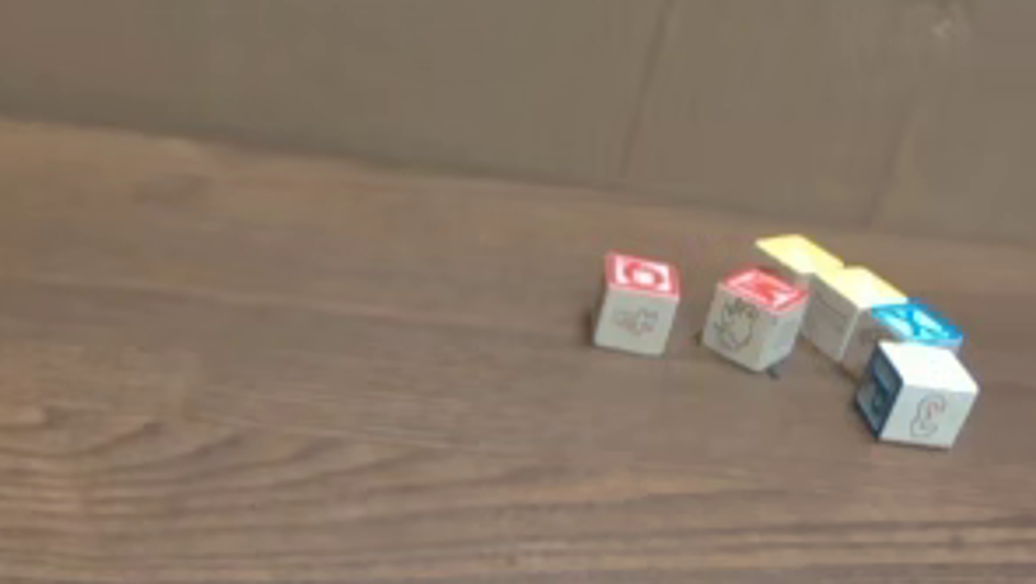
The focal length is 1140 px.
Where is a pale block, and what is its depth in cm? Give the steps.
Location: (915, 389)
Endpoints: (910, 442), (923, 348)
Apparent size = sqrt((923 - 910)^2 + (442 - 348)^2) = 95 px
Real size: about 3.7 cm
Distance from the camera = focal length * real size / apparent size = 1140 * 3.7 / 95 = 44.4 cm
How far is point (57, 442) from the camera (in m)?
0.38
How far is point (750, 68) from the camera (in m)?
0.60
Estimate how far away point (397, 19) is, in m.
0.59
